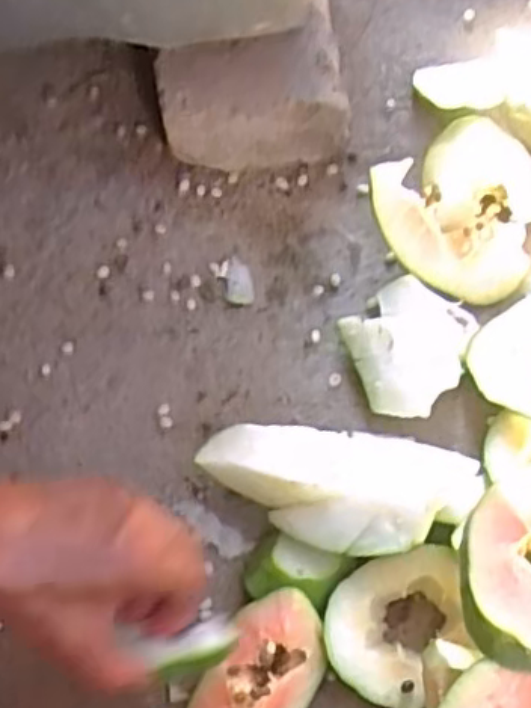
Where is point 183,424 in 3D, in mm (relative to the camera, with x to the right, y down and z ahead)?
(-44, 40, 500)

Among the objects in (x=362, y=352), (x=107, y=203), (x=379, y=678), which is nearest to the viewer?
(x=379, y=678)

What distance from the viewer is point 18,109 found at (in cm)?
62.9

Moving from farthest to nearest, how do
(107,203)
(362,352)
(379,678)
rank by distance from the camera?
(107,203) > (362,352) > (379,678)

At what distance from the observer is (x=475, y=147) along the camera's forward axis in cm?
50.6

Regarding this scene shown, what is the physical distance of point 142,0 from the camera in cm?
46.5

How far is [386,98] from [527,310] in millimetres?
182

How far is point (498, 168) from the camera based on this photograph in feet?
1.707

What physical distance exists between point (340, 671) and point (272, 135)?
31.6 cm

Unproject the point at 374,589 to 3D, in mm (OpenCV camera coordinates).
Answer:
(52, 113, 416)

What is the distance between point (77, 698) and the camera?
1.391ft

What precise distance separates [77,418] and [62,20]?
0.198 meters

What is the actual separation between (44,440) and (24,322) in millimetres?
79

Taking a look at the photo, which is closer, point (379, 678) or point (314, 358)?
point (379, 678)

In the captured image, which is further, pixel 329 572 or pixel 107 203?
pixel 107 203

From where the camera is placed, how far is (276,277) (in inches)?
21.55

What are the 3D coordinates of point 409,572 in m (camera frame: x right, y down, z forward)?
(0.069, 0.105, 0.415)

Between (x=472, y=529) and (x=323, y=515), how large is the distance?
8.8 centimetres

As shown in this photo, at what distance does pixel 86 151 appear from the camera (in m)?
0.609

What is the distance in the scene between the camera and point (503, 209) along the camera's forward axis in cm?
54.8

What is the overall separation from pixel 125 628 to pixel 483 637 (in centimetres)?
15.9

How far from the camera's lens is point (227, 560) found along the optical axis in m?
0.455

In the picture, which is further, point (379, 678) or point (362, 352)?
point (362, 352)
